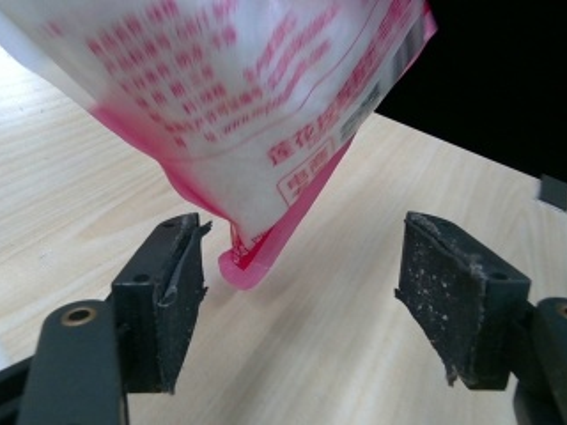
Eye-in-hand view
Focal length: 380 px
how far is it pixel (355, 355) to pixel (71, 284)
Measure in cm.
12.2cm

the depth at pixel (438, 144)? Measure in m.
0.336m

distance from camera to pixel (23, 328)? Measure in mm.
139mm

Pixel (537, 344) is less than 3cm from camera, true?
No

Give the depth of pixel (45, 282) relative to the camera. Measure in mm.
156mm

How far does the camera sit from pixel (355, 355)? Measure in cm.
16.1cm

